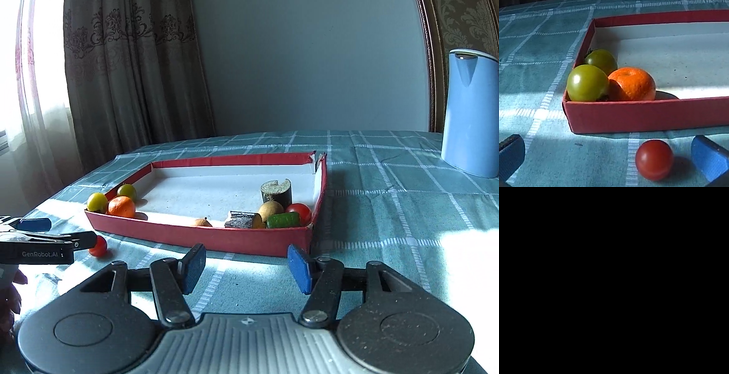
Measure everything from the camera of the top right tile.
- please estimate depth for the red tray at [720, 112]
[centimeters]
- I'd say 18.8 centimeters.
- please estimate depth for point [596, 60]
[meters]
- Depth: 0.251 meters.
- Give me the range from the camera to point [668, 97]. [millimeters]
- I'd estimate 238 millimeters.
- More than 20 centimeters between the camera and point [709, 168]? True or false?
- False
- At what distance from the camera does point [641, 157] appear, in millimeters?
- 162 millimeters from the camera.
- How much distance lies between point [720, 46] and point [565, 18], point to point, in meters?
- Around 0.289 meters, point to point.
